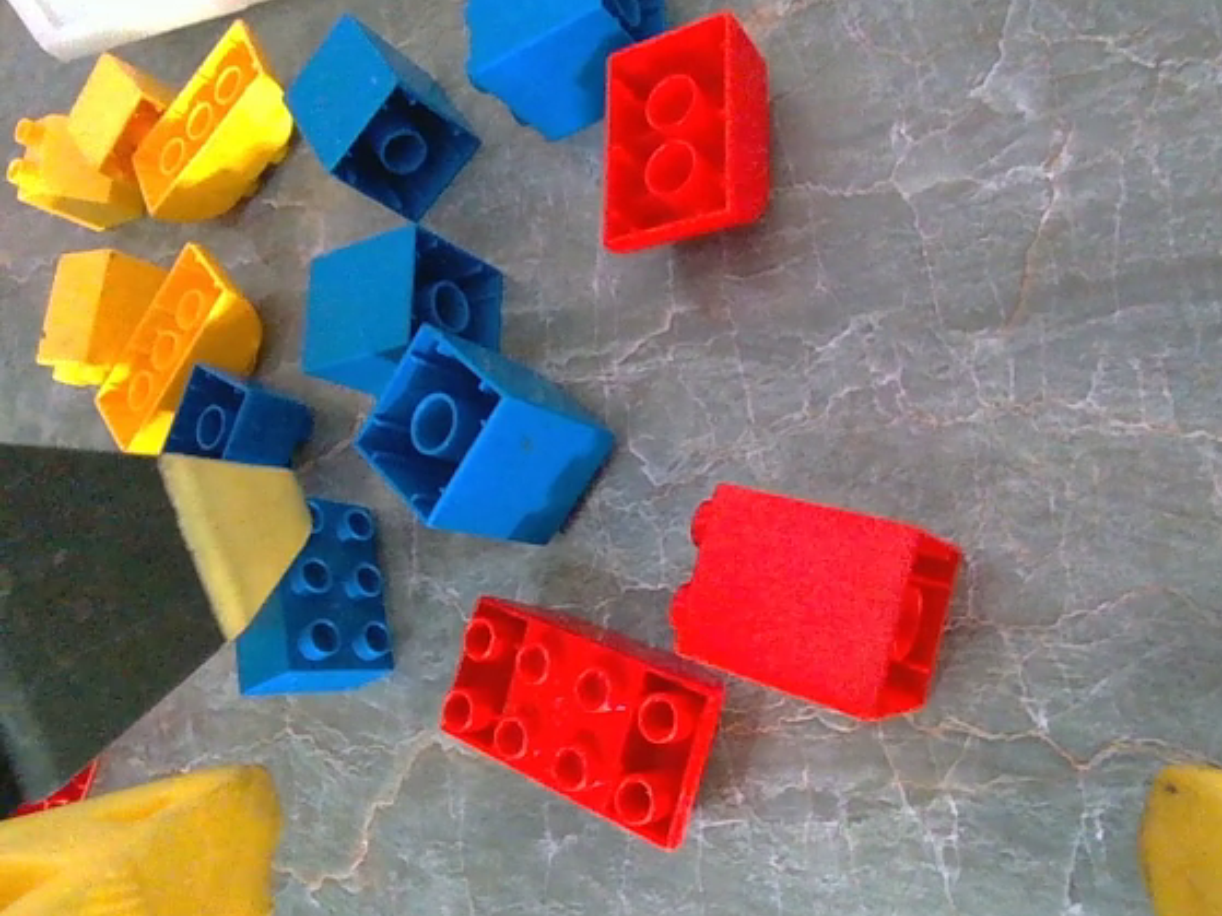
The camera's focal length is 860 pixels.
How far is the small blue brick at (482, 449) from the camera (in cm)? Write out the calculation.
Physical size ≈ 4.9 cm
Opposite edges: (382, 392), (576, 503)
Apparent size = √((576 − 382)² + (503 − 392)²) = 224 px
Distance from the camera = focal length × physical size ÷ apparent size = 860 × 4.9 ÷ 224 = 18.8 cm
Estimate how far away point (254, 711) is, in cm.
25.1
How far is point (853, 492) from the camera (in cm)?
17.4
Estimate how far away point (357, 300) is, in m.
0.210
